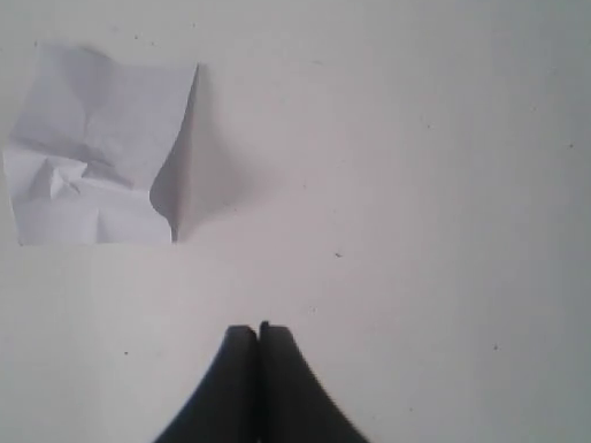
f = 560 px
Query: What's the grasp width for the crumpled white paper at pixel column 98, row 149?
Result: 10.7 cm
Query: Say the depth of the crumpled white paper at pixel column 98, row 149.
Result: 36.0 cm
